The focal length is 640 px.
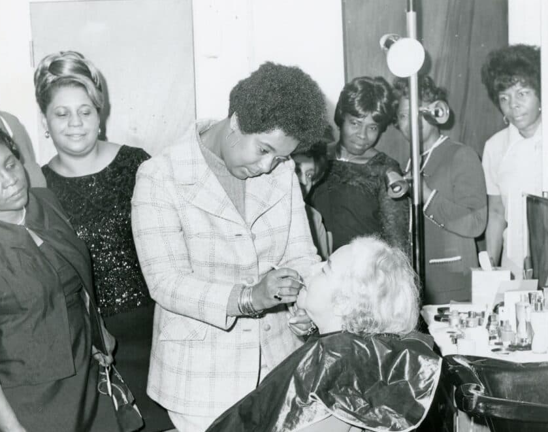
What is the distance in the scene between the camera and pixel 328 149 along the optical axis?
2.70 meters

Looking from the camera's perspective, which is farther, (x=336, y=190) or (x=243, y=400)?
(x=336, y=190)

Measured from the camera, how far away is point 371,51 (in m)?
2.70

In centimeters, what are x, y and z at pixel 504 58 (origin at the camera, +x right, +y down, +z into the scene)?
(96, -65, 263)

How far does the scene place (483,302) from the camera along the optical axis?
2.40 m

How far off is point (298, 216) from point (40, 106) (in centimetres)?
104

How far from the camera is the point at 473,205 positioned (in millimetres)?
2710

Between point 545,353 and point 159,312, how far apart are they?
3.76 ft

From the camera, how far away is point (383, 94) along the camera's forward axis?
2.69 meters

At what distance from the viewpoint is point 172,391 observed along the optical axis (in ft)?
5.78

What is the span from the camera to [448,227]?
2717mm

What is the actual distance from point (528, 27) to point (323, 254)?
3.95 ft

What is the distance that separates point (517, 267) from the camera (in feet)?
8.45

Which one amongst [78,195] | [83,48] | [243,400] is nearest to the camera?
[243,400]

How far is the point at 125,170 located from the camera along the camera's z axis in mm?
2226

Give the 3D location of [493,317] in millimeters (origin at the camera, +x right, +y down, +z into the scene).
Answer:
(742, 342, 2163)

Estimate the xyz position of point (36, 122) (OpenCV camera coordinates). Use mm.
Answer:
(-888, -350, 2432)

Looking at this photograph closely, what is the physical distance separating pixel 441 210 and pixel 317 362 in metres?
1.39

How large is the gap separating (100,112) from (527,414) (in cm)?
185

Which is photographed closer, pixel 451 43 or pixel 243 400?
pixel 243 400

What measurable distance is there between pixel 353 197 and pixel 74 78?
3.83 feet

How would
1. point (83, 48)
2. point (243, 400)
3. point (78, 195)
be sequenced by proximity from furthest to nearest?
point (83, 48) > point (78, 195) > point (243, 400)

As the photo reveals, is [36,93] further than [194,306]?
Yes
